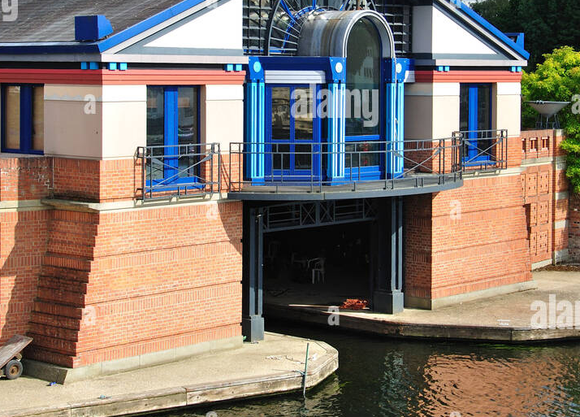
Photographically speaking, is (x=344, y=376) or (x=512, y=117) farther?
(x=512, y=117)

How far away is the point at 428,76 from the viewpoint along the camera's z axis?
89.0 ft

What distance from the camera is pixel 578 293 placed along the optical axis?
29260mm

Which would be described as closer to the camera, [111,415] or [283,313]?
[111,415]

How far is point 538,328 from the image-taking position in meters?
25.5

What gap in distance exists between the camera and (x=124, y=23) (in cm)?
2138

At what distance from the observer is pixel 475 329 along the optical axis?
2543 cm

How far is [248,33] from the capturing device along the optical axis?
2344 centimetres

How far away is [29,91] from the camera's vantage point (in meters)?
22.1

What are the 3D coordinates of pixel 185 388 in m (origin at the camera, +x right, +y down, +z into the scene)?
(-1.86, 3.21, 20.39)

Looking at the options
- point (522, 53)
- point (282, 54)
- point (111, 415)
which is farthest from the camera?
point (522, 53)

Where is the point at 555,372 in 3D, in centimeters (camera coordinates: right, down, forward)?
(551, 341, 2335)

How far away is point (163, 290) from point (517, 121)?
12.1m

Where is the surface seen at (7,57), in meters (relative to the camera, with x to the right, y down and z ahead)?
(-5.56, -2.98, 22.20)

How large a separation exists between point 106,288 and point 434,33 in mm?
10761

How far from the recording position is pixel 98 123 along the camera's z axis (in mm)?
20742

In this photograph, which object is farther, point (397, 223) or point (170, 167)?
point (397, 223)

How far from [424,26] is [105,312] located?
10992 mm

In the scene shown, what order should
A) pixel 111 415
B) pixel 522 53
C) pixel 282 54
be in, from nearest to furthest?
pixel 111 415 < pixel 282 54 < pixel 522 53

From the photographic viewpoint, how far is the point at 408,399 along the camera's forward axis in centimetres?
2141

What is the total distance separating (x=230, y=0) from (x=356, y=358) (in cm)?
805

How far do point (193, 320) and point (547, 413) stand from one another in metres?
7.07

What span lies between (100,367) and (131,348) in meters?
0.76
